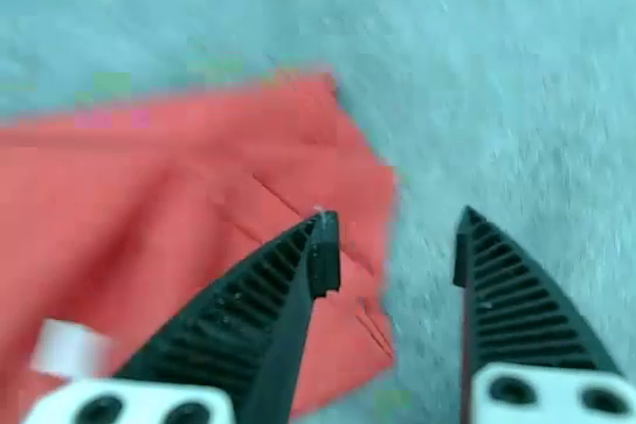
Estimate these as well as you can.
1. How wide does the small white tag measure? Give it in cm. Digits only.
2.5
